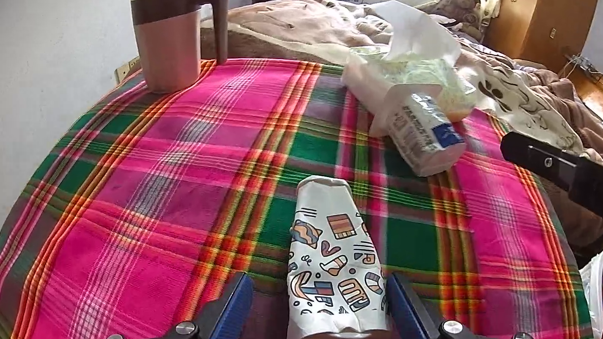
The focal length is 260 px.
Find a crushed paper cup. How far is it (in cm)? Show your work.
Location: (334, 271)
Edges: (287, 266), (381, 266)
Size in pixels = 381 − 287 = 94 px
Physical size ≈ 4.1 cm
Depth = focal length × physical size / size in pixels = 260 × 4.1 / 94 = 11.3 cm
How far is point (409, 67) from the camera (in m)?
0.218
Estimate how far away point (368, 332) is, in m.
0.095
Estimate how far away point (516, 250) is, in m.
0.162
